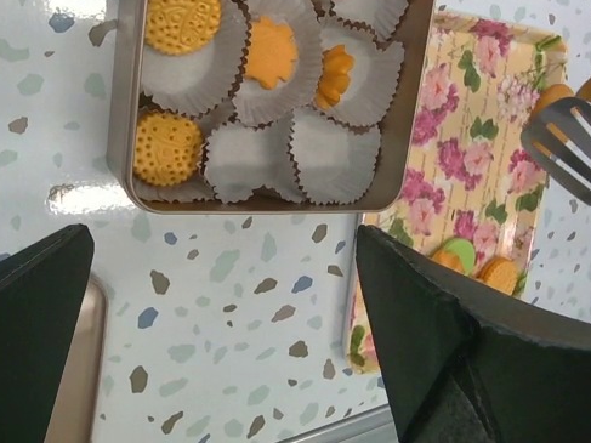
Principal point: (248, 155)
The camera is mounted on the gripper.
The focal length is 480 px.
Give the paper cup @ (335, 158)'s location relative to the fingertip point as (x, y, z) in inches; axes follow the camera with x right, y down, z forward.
(2.9, -0.9, 8.1)
